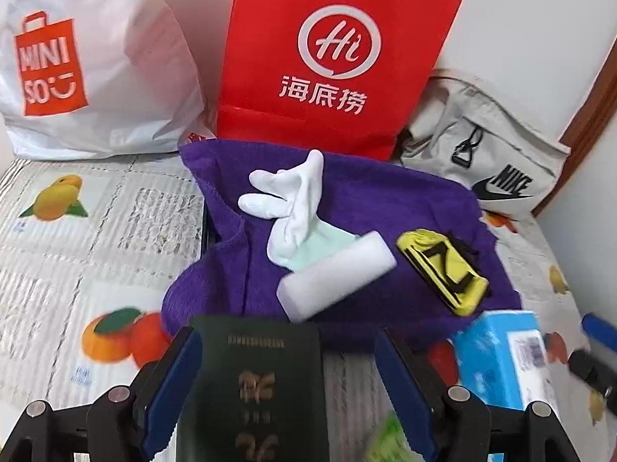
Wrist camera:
Could a parallel gripper set to 61 mm close around the white sponge block near (306, 292)? Yes or no?

Yes.

I need the length of the white sponge block near (306, 292). Report lengths in millimetres. Reply in plain English.

The span of the white sponge block near (306, 292) along its longest direction is 86 mm.

Which is the more faraway one, the red paper bag near (339, 29) or the white sponge block near (306, 292)? Reply in plain English.

When the red paper bag near (339, 29) and the white sponge block near (306, 292) are compared by camera distance, the farther is the red paper bag.

The blue tissue pack near (501, 355) — depth in millimetres? Reply in plain English.

The z-distance from the camera to the blue tissue pack near (501, 355) is 201 mm.

